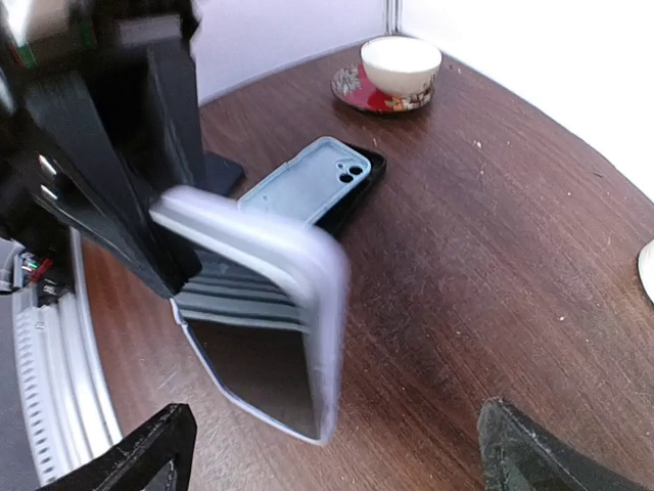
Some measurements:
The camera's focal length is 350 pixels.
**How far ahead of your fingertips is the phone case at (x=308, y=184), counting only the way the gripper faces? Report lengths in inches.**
The fingertips would come level with the phone case at (x=308, y=184) after a forward move of 12.2 inches.

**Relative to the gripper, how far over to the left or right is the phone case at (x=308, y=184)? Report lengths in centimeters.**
The left/right displacement of the phone case at (x=308, y=184) relative to the tool tip is 2.9 centimeters to the left.

